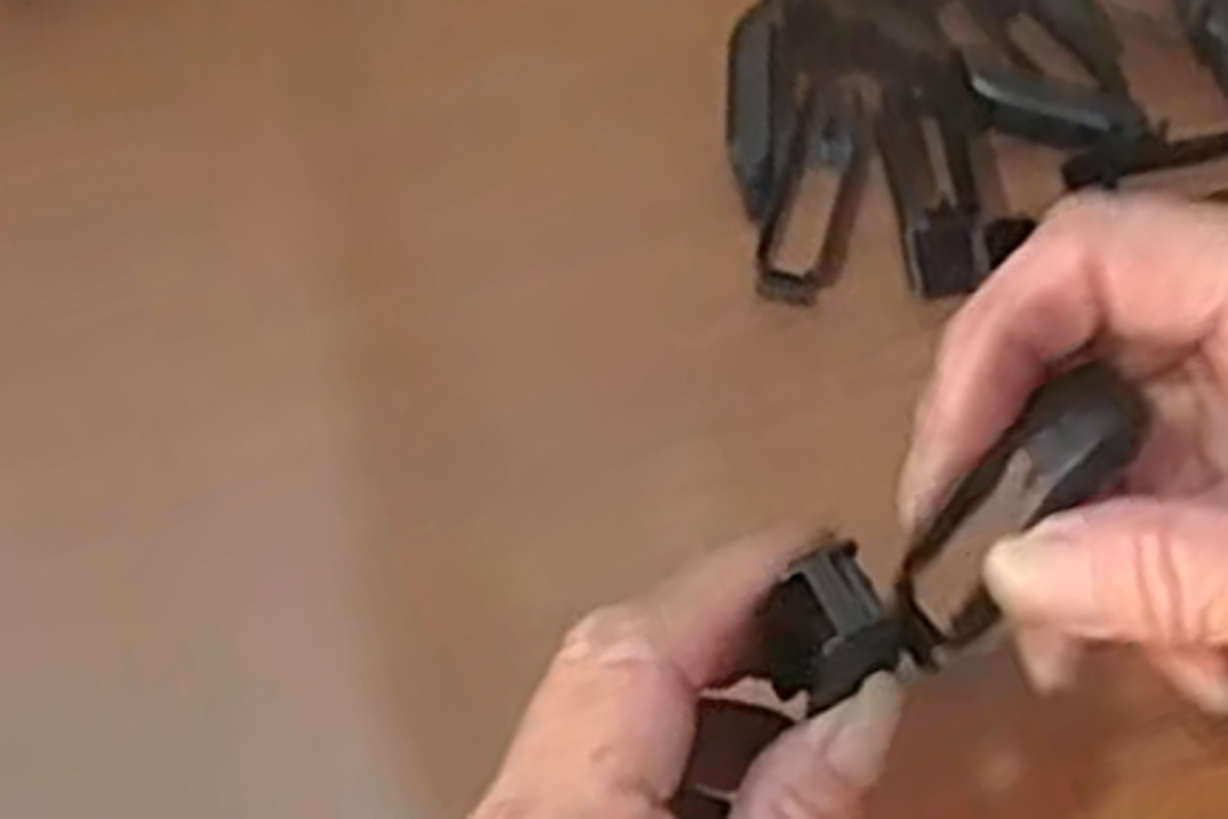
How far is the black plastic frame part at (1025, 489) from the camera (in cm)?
28.8
